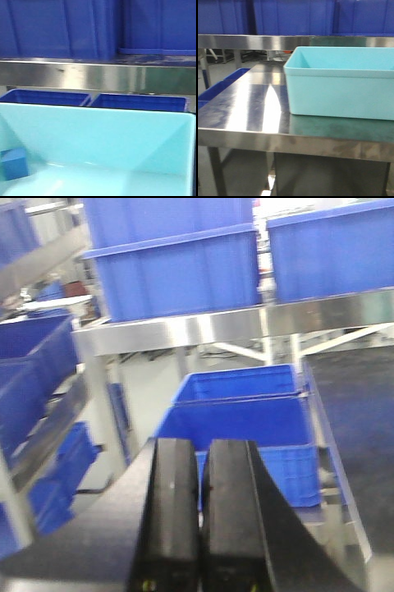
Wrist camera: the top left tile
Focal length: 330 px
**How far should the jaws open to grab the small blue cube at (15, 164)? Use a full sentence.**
The breadth of the small blue cube at (15, 164) is about 37 mm.

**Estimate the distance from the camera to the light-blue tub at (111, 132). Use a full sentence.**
Along the camera's viewing axis, the light-blue tub at (111, 132) is 493 mm out.

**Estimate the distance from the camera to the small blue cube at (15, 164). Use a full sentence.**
From where the picture was taken, the small blue cube at (15, 164) is about 495 mm away.

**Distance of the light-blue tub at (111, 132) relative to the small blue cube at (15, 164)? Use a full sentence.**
The distance separating the small blue cube at (15, 164) and the light-blue tub at (111, 132) is roughly 152 mm.

